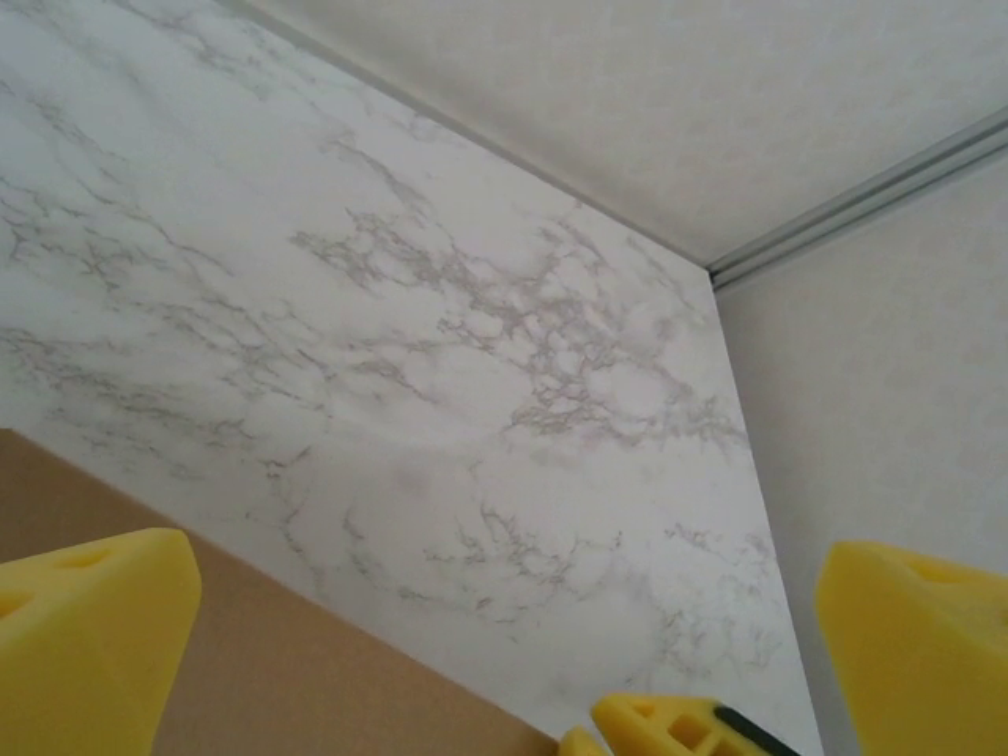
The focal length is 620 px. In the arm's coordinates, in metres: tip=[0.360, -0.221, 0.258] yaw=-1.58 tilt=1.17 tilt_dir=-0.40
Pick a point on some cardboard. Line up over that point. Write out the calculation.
Cardboard: pixel (277, 678)
Spot straight below the gripper: (266, 620)
Offset right in the picture ≈ 0.005 m
Offset up in the picture ≈ -0.013 m
Picture right, in the arm's axes = (cos(yaw), sin(yaw)) = (cos(-1.58), sin(-1.58)) = (-0.009, -1.000)
Picture up, in the arm's axes = (-sin(yaw), cos(yaw)) = (1.000, -0.009)
Move = offset right · picture right + offset up · picture up = 0.005 · (-0.009, -1.000) + (-0.013) · (1.000, -0.009) = (-0.013, -0.005) m
Target = tip + move = (0.360, -0.221) + (-0.013, -0.005) = (0.347, -0.226) m
Distance to move = √((-0.013)² + (-0.005)²) = 0.014 m
Lined up before the move (within 0.02 m)? 0.014 < 0.02, so yes
